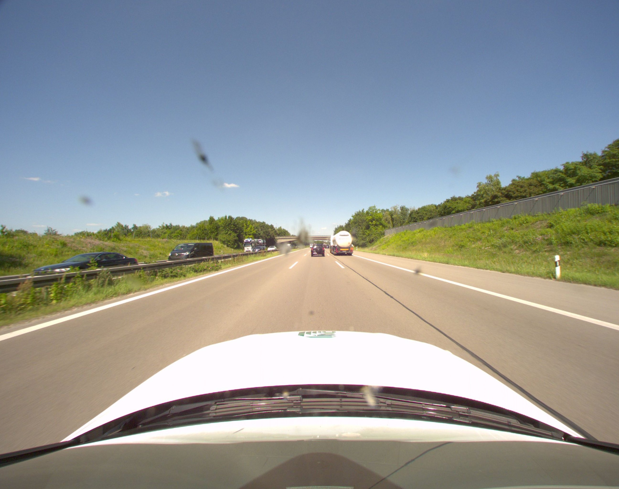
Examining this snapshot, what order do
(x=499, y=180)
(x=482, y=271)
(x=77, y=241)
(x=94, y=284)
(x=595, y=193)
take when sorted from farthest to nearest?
1. (x=499, y=180)
2. (x=77, y=241)
3. (x=595, y=193)
4. (x=482, y=271)
5. (x=94, y=284)

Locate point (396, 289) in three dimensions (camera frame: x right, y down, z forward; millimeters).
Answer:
(2719, 1523, 7642)

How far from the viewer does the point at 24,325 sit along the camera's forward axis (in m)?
4.64

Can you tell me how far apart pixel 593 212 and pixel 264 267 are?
22094 mm

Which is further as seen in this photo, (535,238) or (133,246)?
(133,246)

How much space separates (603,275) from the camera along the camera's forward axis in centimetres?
861

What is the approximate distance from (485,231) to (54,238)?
167ft

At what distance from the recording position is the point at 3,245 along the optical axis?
23.9 m

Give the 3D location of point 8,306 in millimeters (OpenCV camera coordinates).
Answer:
(-7266, 1492, 5521)

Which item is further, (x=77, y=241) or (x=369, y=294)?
(x=77, y=241)

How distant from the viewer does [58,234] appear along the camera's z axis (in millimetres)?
30725

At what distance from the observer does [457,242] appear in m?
25.2

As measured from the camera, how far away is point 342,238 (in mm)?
30757

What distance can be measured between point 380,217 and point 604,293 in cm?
5981

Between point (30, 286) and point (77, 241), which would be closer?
point (30, 286)

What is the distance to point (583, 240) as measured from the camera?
13.4 metres

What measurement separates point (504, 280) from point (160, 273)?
1497 centimetres

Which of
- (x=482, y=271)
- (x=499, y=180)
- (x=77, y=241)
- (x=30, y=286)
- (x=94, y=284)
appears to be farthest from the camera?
(x=499, y=180)

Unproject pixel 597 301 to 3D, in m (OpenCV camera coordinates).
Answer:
(7.34, 1.50, 6.00)

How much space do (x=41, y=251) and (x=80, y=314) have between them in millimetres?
32419

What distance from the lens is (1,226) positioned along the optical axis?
2500 centimetres

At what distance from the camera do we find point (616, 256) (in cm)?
1093

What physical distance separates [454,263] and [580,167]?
36263 mm
